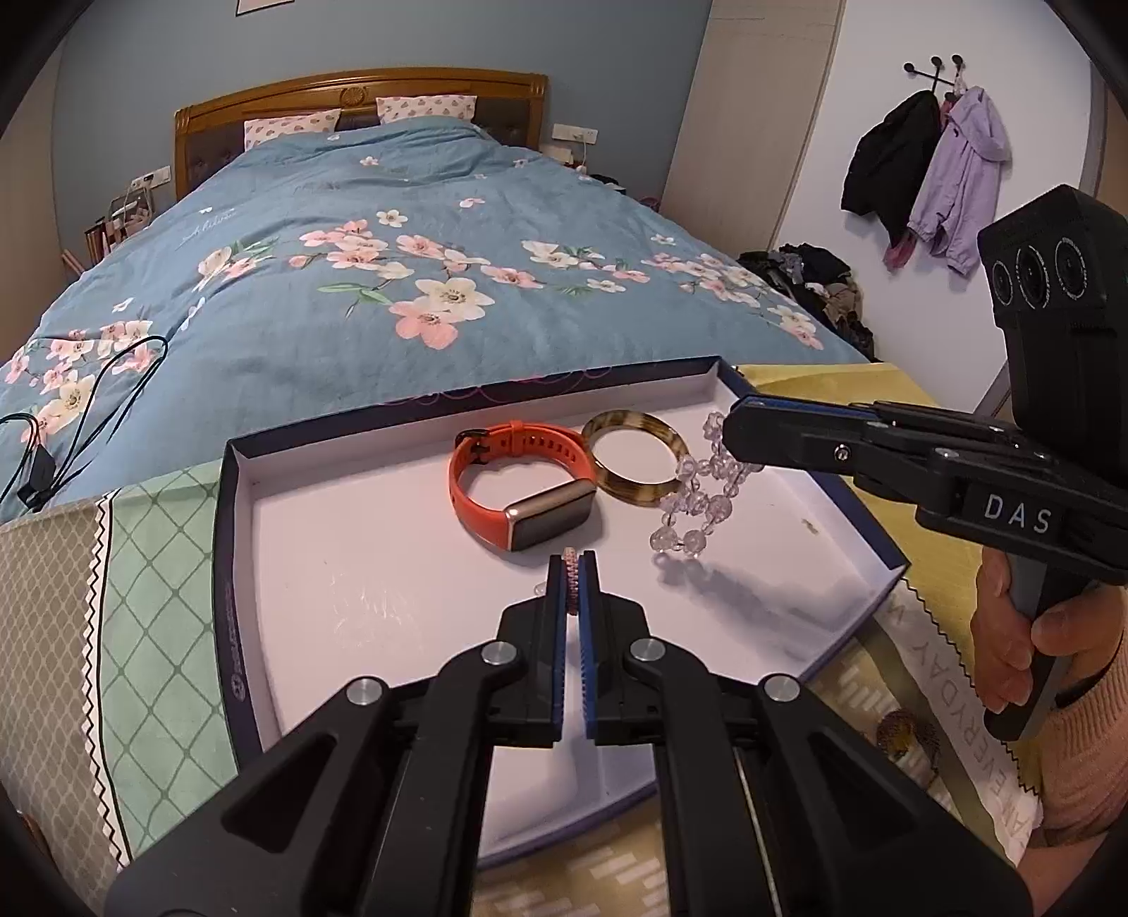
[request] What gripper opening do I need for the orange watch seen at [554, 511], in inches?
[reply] 2.6 in
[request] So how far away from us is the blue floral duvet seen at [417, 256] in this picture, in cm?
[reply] 54.0 cm
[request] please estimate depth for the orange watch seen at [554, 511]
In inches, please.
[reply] 6.9 in
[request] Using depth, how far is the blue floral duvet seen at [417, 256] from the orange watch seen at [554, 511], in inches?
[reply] 20.3 in
